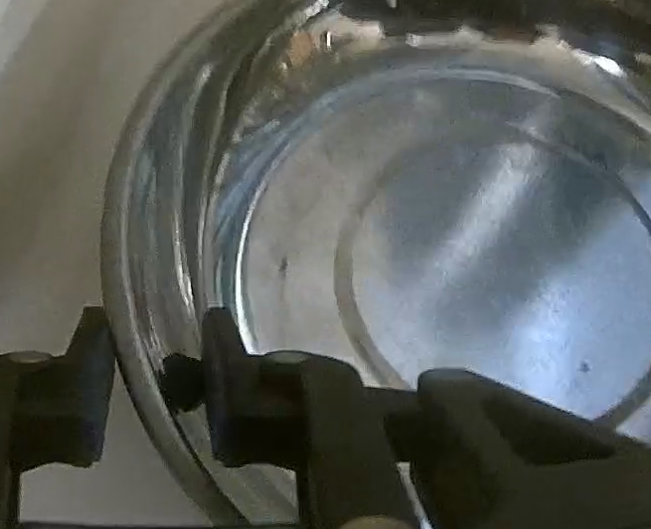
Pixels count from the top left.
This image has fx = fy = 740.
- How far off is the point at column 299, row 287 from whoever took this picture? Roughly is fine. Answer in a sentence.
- The point at column 299, row 287 has a depth from the camera of 197mm.
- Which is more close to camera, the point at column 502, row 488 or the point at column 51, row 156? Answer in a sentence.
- Depth-wise, of the point at column 502, row 488 and the point at column 51, row 156, the nearer is the point at column 502, row 488.
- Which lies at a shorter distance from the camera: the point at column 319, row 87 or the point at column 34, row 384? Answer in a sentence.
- Between the point at column 319, row 87 and the point at column 34, row 384, the lens is nearest to the point at column 34, row 384.
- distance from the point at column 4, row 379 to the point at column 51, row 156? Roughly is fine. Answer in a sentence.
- A straight line from the point at column 4, row 379 to the point at column 51, row 156 would be 120mm long.
